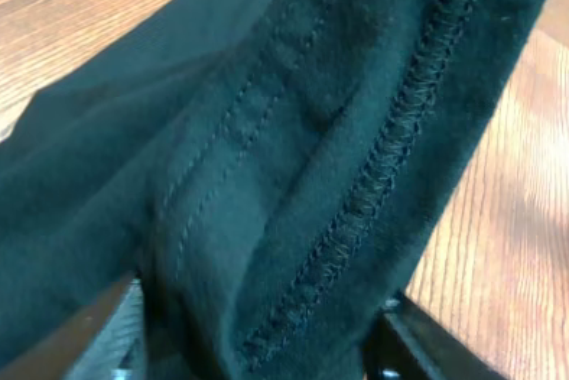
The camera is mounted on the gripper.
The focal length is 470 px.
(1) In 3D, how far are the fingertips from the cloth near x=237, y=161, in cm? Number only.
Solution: 2.8
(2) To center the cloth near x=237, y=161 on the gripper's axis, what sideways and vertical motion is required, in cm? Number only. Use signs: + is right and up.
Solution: -0.3, 2.7
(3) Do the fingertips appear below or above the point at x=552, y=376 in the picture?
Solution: above
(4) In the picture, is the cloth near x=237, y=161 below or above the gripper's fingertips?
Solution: above
